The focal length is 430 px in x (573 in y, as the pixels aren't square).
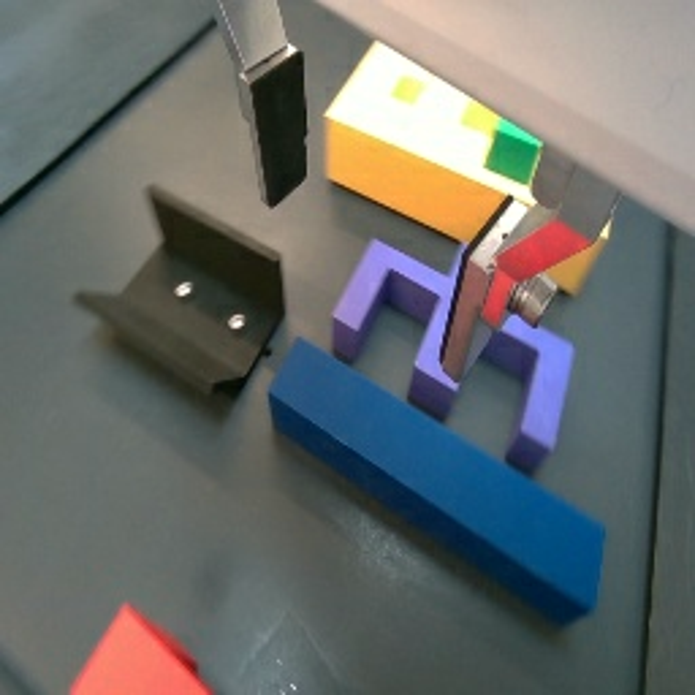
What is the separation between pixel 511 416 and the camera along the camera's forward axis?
302mm

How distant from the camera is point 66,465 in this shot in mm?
276

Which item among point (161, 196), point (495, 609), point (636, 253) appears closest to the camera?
point (495, 609)

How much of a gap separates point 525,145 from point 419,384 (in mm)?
158

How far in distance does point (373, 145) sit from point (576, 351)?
206 millimetres

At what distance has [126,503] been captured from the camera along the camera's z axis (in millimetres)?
267

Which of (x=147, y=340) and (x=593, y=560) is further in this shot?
(x=147, y=340)

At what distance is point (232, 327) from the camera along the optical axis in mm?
315

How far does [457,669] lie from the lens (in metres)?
0.233

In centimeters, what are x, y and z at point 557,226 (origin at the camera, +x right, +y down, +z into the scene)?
(4.8, -2.0, 9.2)

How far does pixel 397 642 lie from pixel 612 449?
181 mm

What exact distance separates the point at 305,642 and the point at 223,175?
0.315 metres

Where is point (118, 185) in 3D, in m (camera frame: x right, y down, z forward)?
(-0.208, -0.114, 0.395)

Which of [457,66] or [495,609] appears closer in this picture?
[457,66]

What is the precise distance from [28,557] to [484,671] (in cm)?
27.0

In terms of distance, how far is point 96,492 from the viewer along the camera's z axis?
269mm

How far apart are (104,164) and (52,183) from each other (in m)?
0.047

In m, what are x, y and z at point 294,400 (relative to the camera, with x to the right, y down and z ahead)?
(-0.028, 0.025, 0.261)

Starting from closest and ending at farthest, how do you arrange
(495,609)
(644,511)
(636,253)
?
1. (495,609)
2. (644,511)
3. (636,253)

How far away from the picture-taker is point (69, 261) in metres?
0.353

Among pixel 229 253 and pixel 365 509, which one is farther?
pixel 229 253

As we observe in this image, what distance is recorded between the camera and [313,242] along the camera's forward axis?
371 mm

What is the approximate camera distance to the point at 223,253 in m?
0.319
